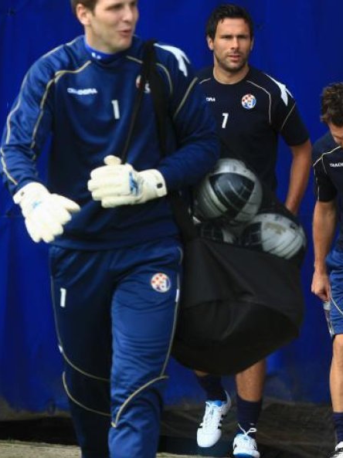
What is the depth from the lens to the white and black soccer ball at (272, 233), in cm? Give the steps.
Edges: (246, 226), (304, 248)
Physical size across the view: about 24.4 cm
Apparent size = sqrt((304 - 246)^2 + (248 - 226)^2) = 62 px
Focal length: about 3160 px
Distance = focal length * physical size / apparent size = 3160 * 24.4 / 62 = 1243.6 cm
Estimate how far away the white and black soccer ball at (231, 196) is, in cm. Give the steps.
Edges: (193, 196), (263, 195)
Physical size across the view: about 27.0 cm
Apparent size = sqrt((263 - 193)^2 + (196 - 195)^2) = 70 px
Distance = focal length * physical size / apparent size = 3160 * 27.0 / 70 = 1218.9 cm
